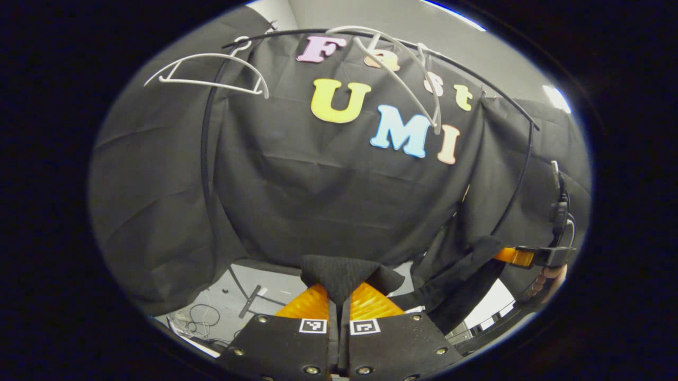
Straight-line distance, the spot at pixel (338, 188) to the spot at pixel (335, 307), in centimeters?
82.3cm
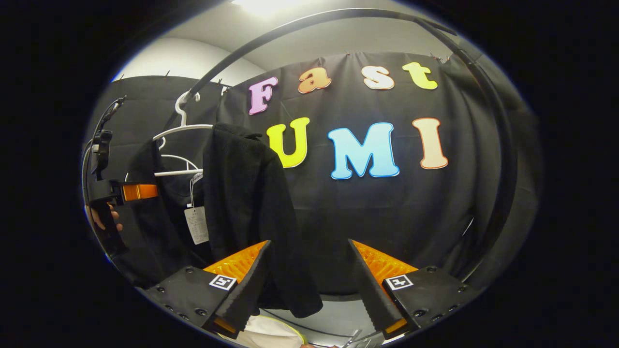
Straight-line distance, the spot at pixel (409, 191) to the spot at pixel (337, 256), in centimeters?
56.7cm
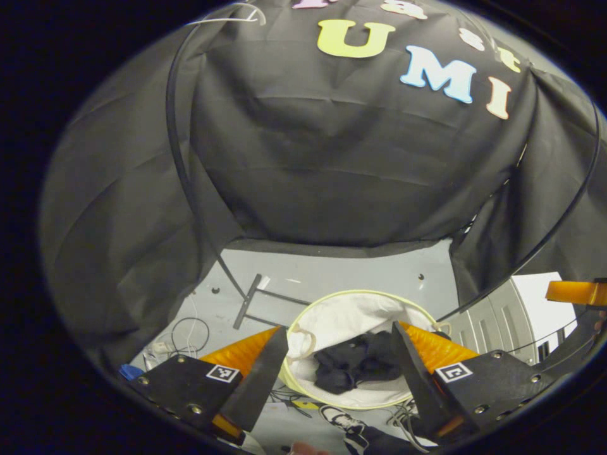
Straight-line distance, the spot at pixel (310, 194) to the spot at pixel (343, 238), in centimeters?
37.5cm
